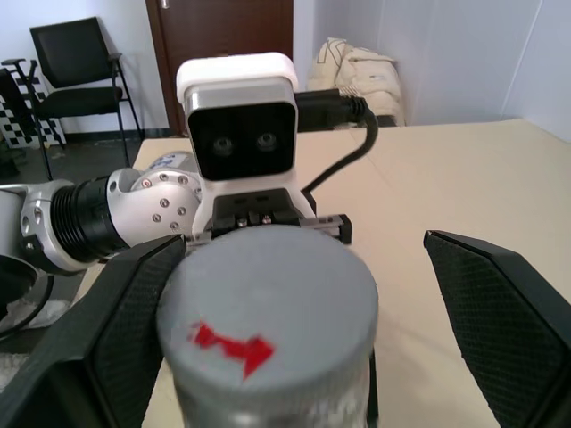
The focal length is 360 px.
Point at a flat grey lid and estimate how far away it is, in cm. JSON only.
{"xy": [268, 312], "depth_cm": 7.1}
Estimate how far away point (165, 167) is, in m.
0.220
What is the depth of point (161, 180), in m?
0.215
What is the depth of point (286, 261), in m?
0.083
